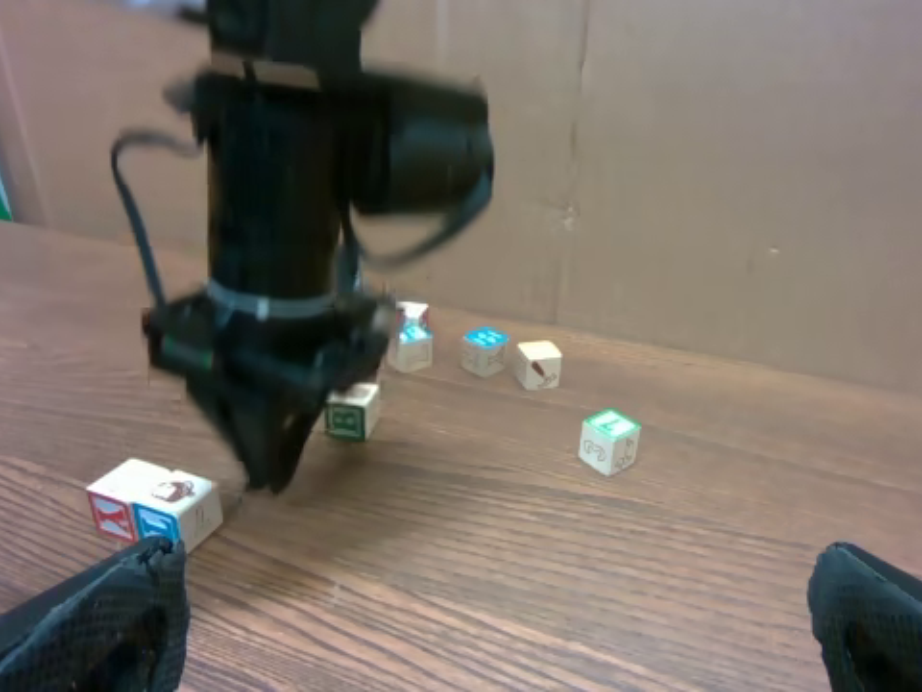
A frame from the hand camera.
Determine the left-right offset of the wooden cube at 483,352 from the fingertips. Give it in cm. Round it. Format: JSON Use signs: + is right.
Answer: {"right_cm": -3}
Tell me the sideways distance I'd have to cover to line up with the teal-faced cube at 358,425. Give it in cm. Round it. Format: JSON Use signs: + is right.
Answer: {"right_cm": -11}
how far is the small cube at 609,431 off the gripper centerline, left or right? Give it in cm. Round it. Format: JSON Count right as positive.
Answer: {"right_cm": 6}
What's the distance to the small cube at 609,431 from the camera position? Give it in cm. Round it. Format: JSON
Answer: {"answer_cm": 42}
